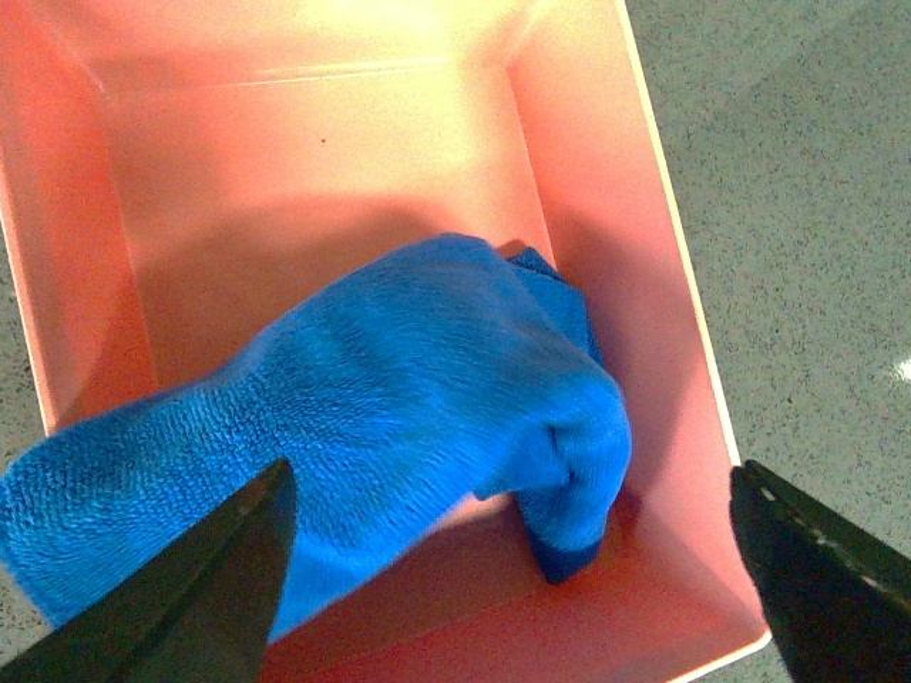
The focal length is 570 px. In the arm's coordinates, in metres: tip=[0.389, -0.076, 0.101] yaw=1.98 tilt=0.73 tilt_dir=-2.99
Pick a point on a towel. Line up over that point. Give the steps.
Towel: pixel (386, 411)
Spot straight below the gripper: (420, 464)
Error right in the picture ≈ -0.011 m
Error up in the picture ≈ 0.016 m
Picture right, in the arm's axes = (cos(yaw), sin(yaw)) = (cos(1.98), sin(1.98)) = (-0.398, 0.917)
Picture up, in the arm's axes = (-sin(yaw), cos(yaw)) = (-0.917, -0.398)
Move = error right · picture right + error up · picture up = -0.011 · (-0.398, 0.917) + 0.016 · (-0.917, -0.398) = (-0.010, -0.016) m
Goal = tip + move = (0.389, -0.076) + (-0.010, -0.016) = (0.379, -0.092) m
Distance to move = √((-0.010)² + (-0.016)²) = 0.019 m
Lined up before moving (within 0.02 m)? 0.019 < 0.02, so yes
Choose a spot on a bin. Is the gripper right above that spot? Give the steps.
Bin: pixel (597, 187)
Spot straight below the gripper: (420, 464)
Error right in the picture ≈ 0.092 m
Error up in the picture ≈ 0.129 m
Picture right, in the arm's axes = (cos(yaw), sin(yaw)) = (cos(1.98), sin(1.98)) = (-0.398, 0.917)
Picture up, in the arm's axes = (-sin(yaw), cos(yaw)) = (-0.917, -0.398)
Move = error right · picture right + error up · picture up = 0.092 · (-0.398, 0.917) + 0.129 · (-0.917, -0.398) = (-0.155, 0.033) m
Goal = tip + move = (0.389, -0.076) + (-0.155, 0.033) = (0.234, -0.043) m
Distance to move = √((-0.155)² + 0.033²) = 0.158 m
Lined up (within 0.02 m)? 0.158 ≥ 0.02, so no
